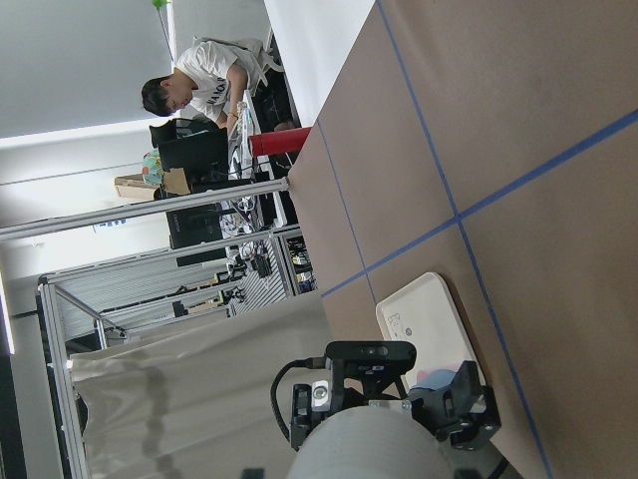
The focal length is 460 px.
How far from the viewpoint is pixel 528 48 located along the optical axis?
20.26 inches

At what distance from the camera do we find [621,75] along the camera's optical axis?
42.4cm

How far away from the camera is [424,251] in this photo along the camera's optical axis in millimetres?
817

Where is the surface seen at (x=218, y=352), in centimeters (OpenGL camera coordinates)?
(-41.2, -46.6, -187.3)

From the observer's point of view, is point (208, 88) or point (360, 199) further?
point (208, 88)

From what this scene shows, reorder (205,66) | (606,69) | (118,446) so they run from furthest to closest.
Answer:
(205,66) → (118,446) → (606,69)

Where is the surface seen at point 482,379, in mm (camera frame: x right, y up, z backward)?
(258, -224, -730)

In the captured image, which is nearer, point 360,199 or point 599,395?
point 599,395

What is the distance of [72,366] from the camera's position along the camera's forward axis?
1715 millimetres

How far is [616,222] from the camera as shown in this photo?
0.461 m

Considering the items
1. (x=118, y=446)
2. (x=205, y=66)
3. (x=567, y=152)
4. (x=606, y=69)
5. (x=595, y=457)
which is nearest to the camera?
(x=606, y=69)

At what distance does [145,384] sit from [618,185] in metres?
1.767

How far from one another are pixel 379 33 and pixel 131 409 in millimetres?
1617

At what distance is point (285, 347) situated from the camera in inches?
76.44

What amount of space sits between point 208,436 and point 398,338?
116.1 centimetres

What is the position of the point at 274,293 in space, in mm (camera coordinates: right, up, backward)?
(-224, -274, -2262)

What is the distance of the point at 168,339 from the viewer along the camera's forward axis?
5.976ft

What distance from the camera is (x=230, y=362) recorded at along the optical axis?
187.9 centimetres

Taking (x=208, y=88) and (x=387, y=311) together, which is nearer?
(x=387, y=311)

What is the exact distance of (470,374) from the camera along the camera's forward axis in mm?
389

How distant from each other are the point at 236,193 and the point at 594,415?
1140mm

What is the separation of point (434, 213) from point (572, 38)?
34.5cm

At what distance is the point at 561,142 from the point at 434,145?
0.779ft
